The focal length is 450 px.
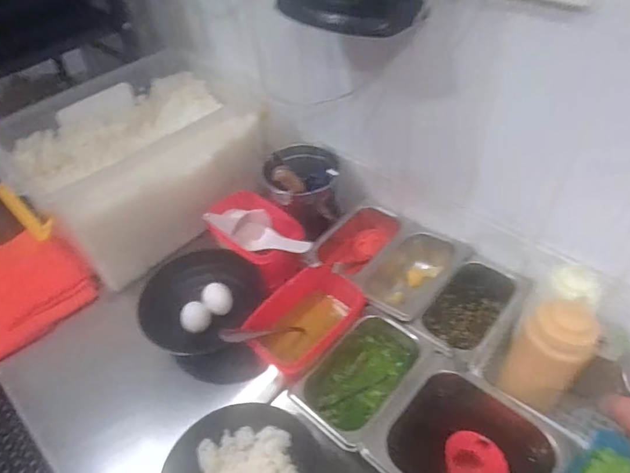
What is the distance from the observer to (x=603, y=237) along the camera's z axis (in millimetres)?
548

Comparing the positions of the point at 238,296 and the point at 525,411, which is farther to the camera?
the point at 238,296

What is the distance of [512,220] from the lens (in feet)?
2.003

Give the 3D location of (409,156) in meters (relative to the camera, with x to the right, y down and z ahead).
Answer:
(0.140, -0.119, 0.680)

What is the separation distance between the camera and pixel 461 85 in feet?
1.850

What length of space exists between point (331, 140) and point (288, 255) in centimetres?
21.2

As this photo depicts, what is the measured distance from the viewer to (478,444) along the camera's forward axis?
53.8 centimetres

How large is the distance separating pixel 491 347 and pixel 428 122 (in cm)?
30.9

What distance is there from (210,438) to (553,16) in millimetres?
578

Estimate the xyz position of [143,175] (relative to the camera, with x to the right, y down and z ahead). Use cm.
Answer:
(-26.8, -9.6, 69.4)

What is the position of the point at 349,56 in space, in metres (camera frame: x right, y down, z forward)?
(0.050, -0.262, 0.662)

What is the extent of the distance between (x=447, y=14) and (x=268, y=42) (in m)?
0.324

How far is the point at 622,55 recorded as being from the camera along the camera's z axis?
438 millimetres

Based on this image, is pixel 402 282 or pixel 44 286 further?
pixel 44 286

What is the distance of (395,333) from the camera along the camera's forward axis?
0.633m

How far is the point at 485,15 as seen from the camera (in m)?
0.492

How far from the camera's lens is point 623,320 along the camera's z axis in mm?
580

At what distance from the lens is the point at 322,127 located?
2.470 ft

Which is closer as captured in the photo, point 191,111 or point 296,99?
point 296,99

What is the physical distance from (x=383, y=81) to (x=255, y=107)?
265 millimetres

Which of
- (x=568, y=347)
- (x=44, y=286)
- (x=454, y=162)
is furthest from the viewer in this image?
(x=44, y=286)

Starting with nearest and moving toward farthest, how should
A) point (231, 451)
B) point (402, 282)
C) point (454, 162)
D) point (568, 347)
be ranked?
point (568, 347) → point (231, 451) → point (454, 162) → point (402, 282)

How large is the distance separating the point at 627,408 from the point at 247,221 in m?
0.540
